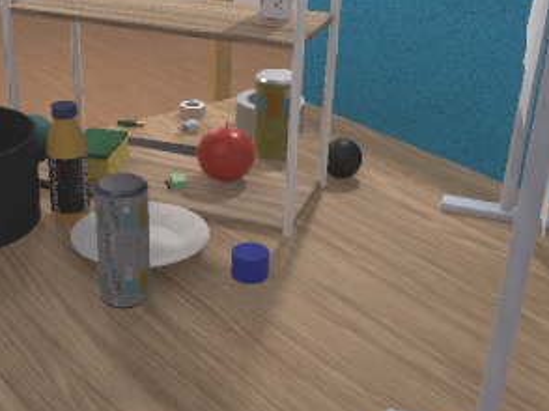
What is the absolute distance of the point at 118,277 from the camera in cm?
81.7

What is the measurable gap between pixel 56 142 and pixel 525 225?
22.62 inches

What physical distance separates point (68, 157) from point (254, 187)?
25.9 centimetres

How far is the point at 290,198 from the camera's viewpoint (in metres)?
0.97

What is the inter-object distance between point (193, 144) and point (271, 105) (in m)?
0.15

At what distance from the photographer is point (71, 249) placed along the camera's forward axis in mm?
941

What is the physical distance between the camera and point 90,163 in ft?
3.52

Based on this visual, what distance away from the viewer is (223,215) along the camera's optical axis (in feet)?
3.32

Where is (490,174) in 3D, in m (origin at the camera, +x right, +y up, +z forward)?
(0.336, 0.049, 1.289)

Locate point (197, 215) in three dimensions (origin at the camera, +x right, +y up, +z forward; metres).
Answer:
(-0.096, -0.012, 0.995)

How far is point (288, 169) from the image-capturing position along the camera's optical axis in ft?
3.12

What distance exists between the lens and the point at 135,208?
788mm

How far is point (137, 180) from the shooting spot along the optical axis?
804 mm
